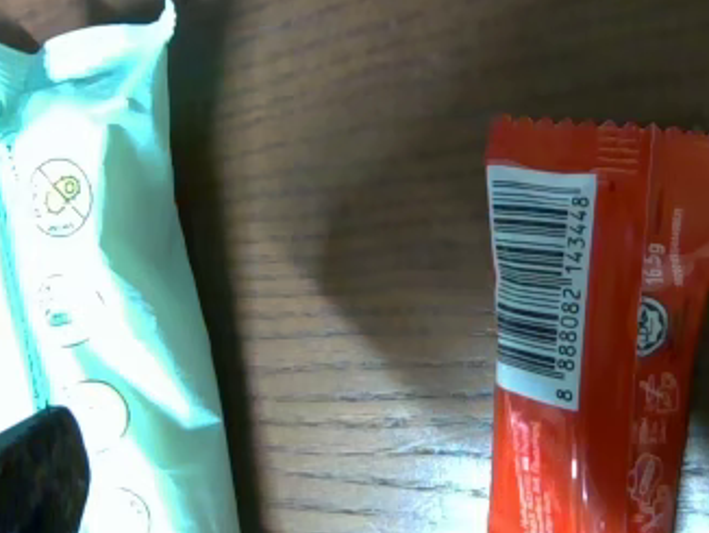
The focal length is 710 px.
[request] Would shifting the red sachet seen at (603,188) to the left, in the camera's view, reduce its clearance from the teal pack seen at (44,270)?
[reply] yes
[request] Which would be the incorrect pick if the instruction was 'take the one on the left in this view', the teal pack seen at (44,270) or the red sachet seen at (603,188)?
[reply] the red sachet
[request] If the image is read out row by row starting from the top, is the teal pack seen at (44,270) reached after the red sachet seen at (603,188)?
[reply] yes
[request] If y coordinates were measured upward from the bottom edge of the photo, which of the red sachet seen at (603,188) or the teal pack seen at (44,270) would have the smaller y?
[reply] the teal pack
